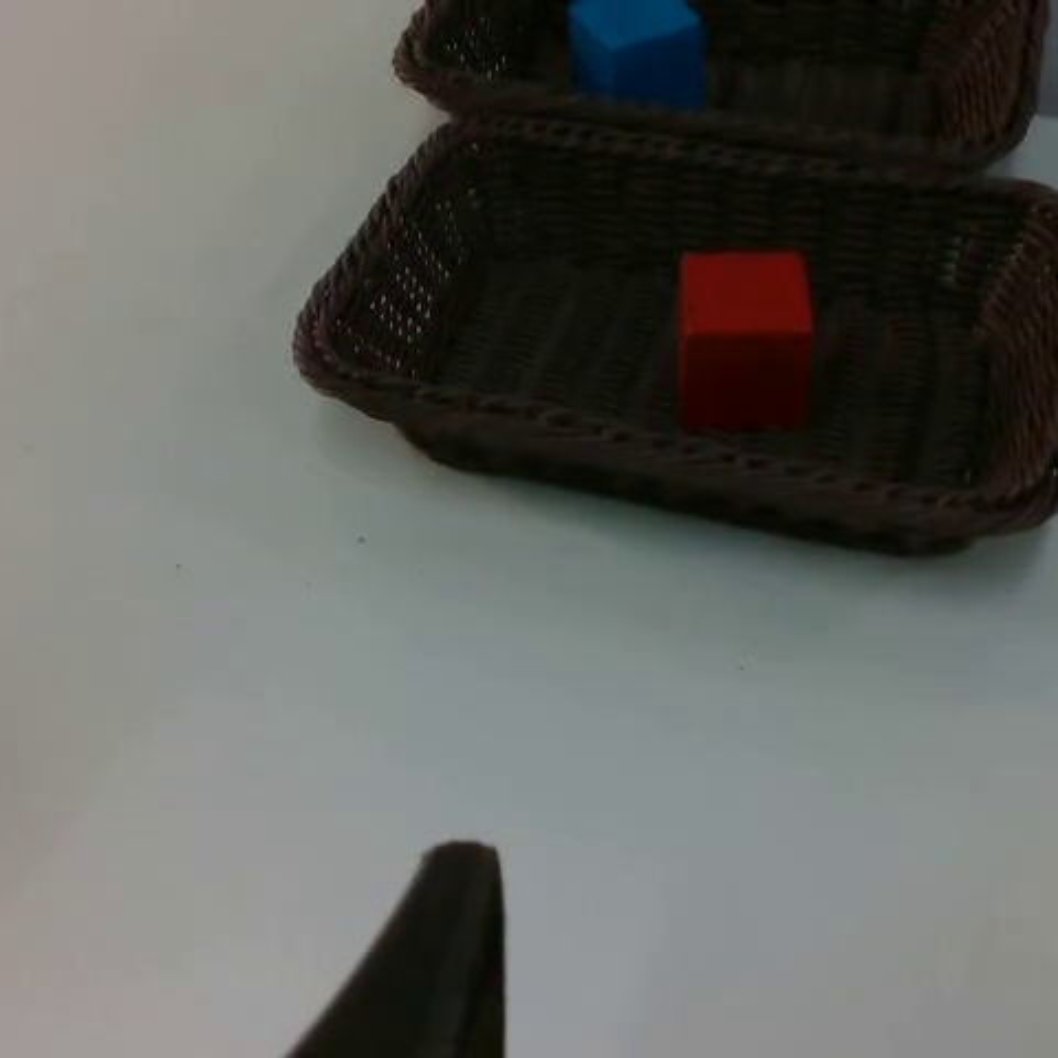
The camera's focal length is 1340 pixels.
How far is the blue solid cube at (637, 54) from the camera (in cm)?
64.9
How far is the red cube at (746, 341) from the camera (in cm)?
52.5
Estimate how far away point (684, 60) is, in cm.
65.2
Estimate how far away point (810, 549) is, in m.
0.512
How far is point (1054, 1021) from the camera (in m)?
0.388
